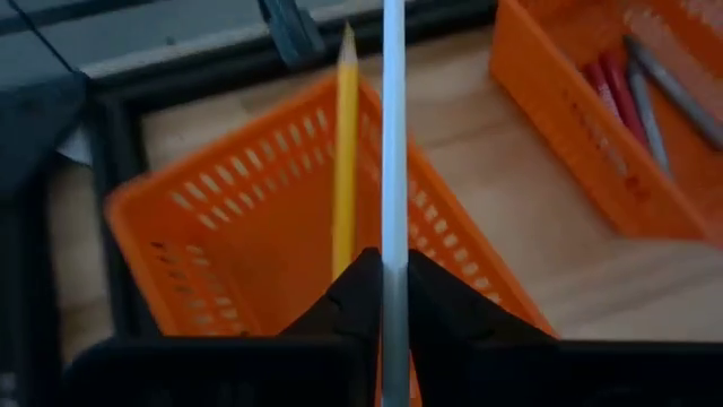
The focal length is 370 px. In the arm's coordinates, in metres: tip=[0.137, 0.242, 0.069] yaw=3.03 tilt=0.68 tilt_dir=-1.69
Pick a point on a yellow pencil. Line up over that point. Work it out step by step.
Yellow pencil: at (345, 153)
Going straight down, the gripper lands at: (384, 296)
Gap right in the picture ≈ -0.018 m
Gap up in the picture ≈ 0.051 m
Picture right, in the arm's axes = (cos(yaw), sin(yaw)) = (cos(3.03), sin(3.03)) = (-0.994, 0.111)
Picture up, in the arm's axes = (-sin(yaw), cos(yaw)) = (-0.111, -0.994)
Move = gap right × picture right + gap up × picture up = -0.018 × (-0.994, 0.111) + 0.051 × (-0.111, -0.994) = (0.012, -0.053) m
Target = tip + move = (0.137, 0.242) + (0.012, -0.053) = (0.149, 0.189) m
Length of the move = √(0.012² + (-0.053)²) = 0.054 m
Already lined up (within 0.02 m)? 0.054 ≥ 0.02, so no
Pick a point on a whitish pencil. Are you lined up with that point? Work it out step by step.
Whitish pencil: at (392, 136)
Going straight down, the gripper lands at: (384, 296)
Gap right in the picture ≈ -0.002 m
Gap up in the picture ≈ 0.035 m
Picture right, in the arm's axes = (cos(yaw), sin(yaw)) = (cos(3.03), sin(3.03)) = (-0.994, 0.111)
Picture up, in the arm's axes = (-sin(yaw), cos(yaw)) = (-0.111, -0.994)
Move = gap right × picture right + gap up × picture up = -0.002 × (-0.994, 0.111) + 0.035 × (-0.111, -0.994) = (-0.002, -0.035) m
Target = tip + move = (0.137, 0.242) + (-0.002, -0.035) = (0.135, 0.207) m
Length of the move = √((-0.002)² + (-0.035)²) = 0.035 m
Lined up (within 0.02 m)? 0.035 ≥ 0.02, so no
